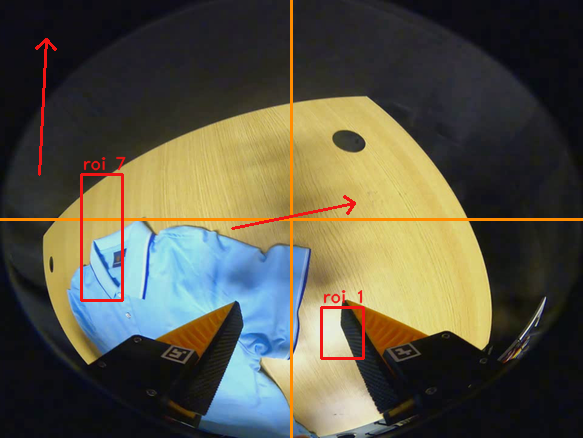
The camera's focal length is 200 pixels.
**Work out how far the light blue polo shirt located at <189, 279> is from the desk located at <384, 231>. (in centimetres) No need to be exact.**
25 centimeters

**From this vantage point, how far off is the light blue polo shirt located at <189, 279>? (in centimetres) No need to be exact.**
21 centimeters

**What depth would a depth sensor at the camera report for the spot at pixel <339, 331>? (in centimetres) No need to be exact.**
18 centimeters

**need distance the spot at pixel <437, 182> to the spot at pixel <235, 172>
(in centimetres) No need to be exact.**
32 centimeters

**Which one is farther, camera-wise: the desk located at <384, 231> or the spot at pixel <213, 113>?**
the spot at pixel <213, 113>

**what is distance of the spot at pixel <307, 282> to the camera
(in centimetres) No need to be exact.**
20 centimeters

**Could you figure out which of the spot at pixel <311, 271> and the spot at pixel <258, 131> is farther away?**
the spot at pixel <258, 131>

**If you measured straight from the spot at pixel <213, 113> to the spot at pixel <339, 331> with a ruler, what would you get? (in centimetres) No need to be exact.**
41 centimeters

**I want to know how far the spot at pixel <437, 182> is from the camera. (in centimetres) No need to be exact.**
25 centimeters

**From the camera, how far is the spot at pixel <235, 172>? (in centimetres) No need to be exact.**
26 centimeters

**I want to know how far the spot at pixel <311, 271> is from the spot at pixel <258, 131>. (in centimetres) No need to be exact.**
26 centimeters

